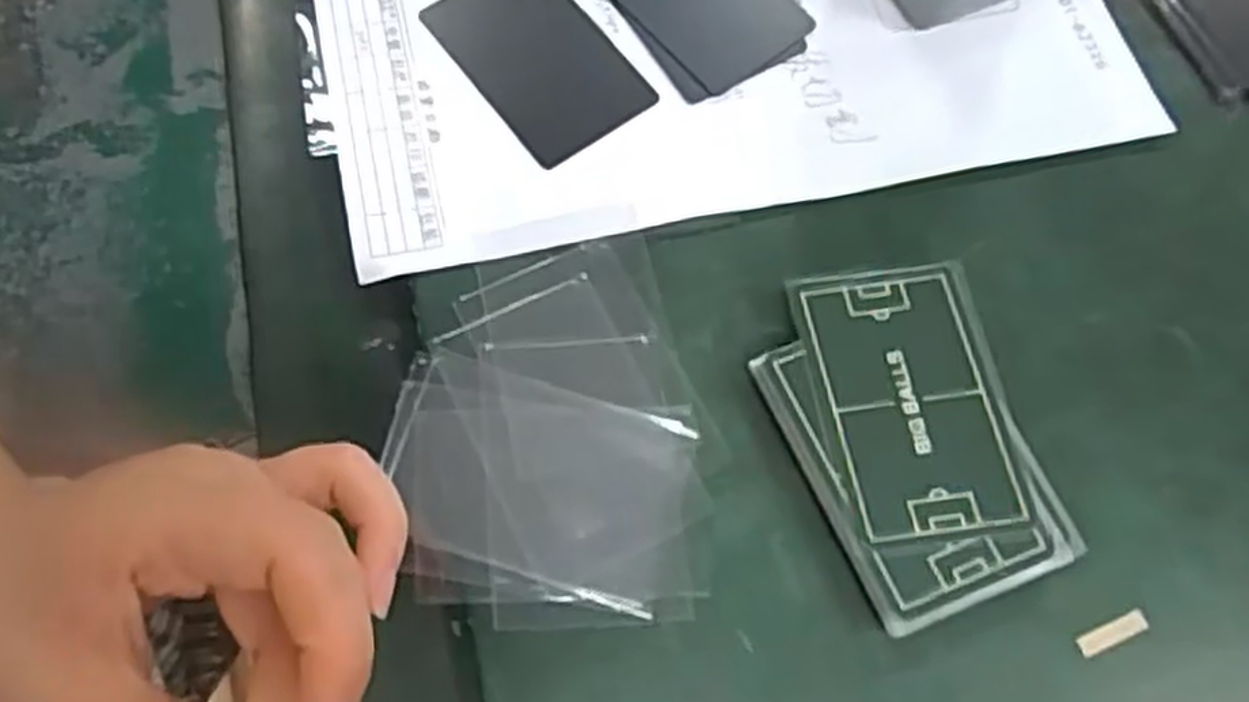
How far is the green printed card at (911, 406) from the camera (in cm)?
30.7
